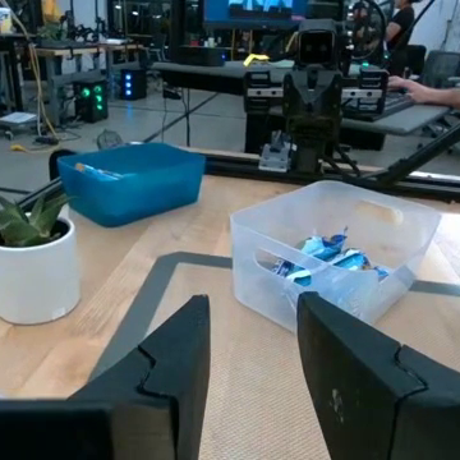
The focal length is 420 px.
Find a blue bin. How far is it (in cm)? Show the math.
Position in the image: (156, 185)
Edges: (68, 195), (203, 171)
Apparent size = sqrt((203 - 68)^2 + (195 - 171)^2) = 137 px
Real size ≈ 19.4 cm
Depth = focal length * real size / apparent size = 420 * 19.4 / 137 = 59.5 cm
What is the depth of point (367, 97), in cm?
54.4
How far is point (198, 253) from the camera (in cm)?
49.0
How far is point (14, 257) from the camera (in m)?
0.33
